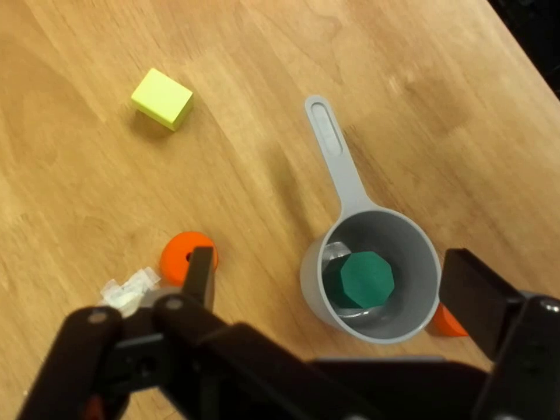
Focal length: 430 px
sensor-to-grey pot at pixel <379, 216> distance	11.6 inches
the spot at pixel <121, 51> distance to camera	12.7 inches
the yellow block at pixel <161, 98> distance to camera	11.6 inches
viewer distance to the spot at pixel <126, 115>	12.3 inches
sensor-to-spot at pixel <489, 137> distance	15.7 inches
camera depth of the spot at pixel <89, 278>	11.1 inches
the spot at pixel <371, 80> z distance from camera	14.9 inches
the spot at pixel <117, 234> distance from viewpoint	11.6 inches
